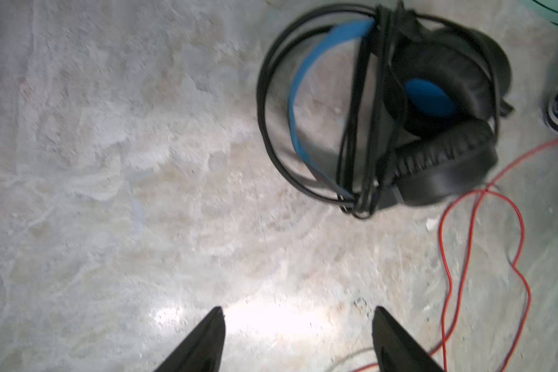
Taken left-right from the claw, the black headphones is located 119 mm right.
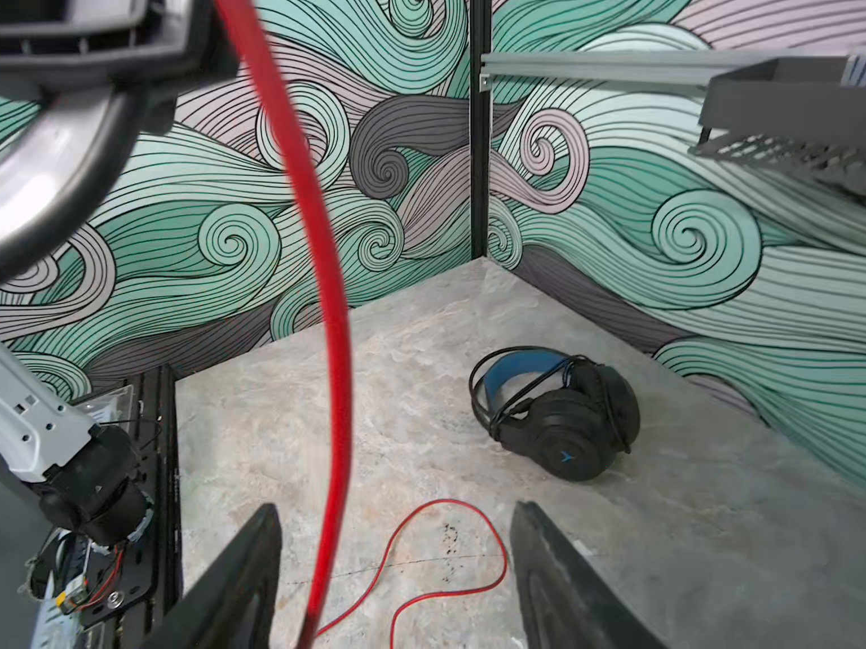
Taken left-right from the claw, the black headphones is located 210 mm right.
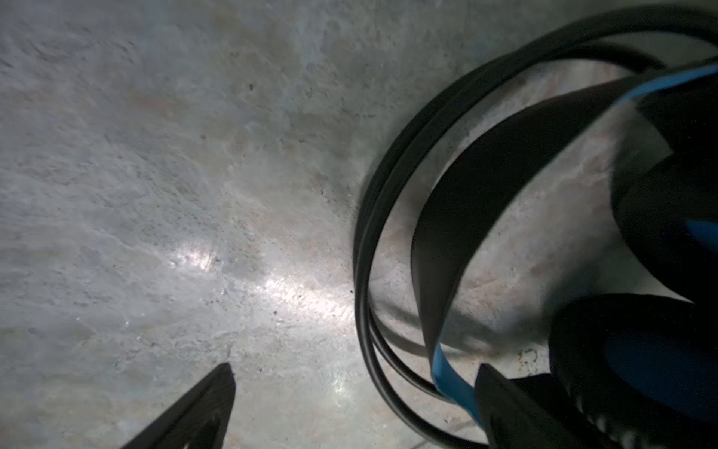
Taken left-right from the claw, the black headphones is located 122 mm right.
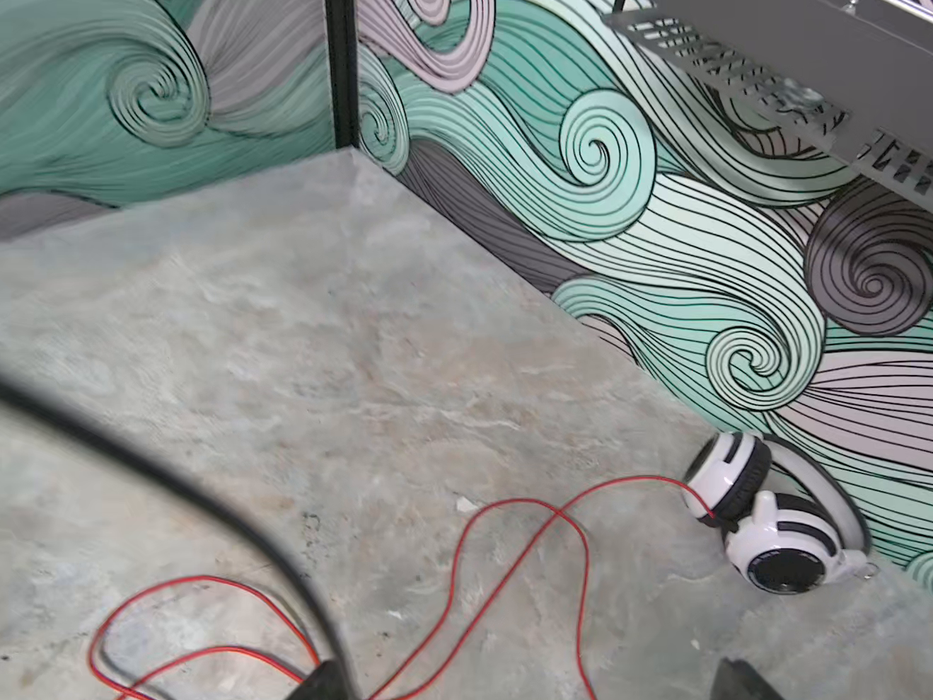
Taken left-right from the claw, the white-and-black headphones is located 243 mm right.
